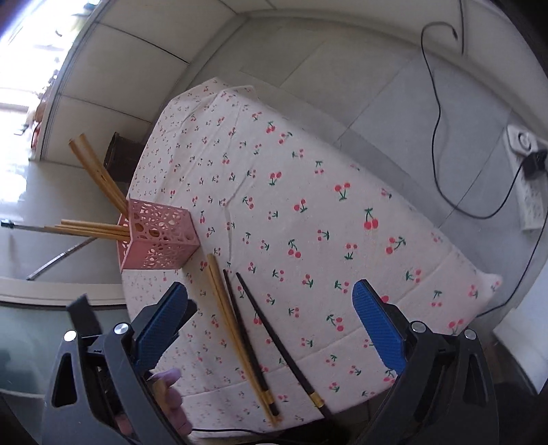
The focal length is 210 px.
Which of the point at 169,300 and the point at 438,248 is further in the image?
the point at 438,248

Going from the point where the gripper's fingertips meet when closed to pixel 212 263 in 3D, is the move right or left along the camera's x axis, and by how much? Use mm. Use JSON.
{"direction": "left", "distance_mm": 73}

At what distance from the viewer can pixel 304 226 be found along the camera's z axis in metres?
0.19

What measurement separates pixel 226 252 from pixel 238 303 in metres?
0.06

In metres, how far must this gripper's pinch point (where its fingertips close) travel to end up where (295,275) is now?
0.07

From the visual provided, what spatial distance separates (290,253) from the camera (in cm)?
19.9

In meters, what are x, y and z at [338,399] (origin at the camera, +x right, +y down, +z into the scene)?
(0.067, 0.172, 0.148)

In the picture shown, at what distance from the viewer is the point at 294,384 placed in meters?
0.18

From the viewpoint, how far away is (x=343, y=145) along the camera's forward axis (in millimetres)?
442

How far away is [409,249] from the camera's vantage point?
0.14 meters

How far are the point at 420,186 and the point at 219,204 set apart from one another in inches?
14.74

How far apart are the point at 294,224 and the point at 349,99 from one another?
1.423 ft

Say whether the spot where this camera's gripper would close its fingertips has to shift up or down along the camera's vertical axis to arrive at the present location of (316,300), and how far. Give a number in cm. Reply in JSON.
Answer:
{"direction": "down", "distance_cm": 3.0}

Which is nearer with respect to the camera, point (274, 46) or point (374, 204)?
point (374, 204)

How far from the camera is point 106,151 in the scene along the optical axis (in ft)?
2.94

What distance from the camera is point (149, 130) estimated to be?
1.01 meters

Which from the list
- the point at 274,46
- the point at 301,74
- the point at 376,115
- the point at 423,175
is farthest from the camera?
the point at 274,46

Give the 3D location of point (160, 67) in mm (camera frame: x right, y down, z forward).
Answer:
(-576, -827, 754)

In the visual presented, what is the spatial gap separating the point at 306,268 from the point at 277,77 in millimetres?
663

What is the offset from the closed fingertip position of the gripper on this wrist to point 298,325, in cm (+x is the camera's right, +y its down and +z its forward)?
(2.5, 5.8, 5.7)

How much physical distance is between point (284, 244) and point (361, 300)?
0.12 m

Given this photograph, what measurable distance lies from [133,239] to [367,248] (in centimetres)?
23.3

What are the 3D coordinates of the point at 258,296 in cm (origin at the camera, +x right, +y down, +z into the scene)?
(-1.3, 7.5, 21.6)

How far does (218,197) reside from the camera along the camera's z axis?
10.47 inches

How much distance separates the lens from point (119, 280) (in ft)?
2.19

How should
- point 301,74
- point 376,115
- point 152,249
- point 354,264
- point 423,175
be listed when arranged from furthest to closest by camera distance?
point 301,74, point 376,115, point 423,175, point 152,249, point 354,264
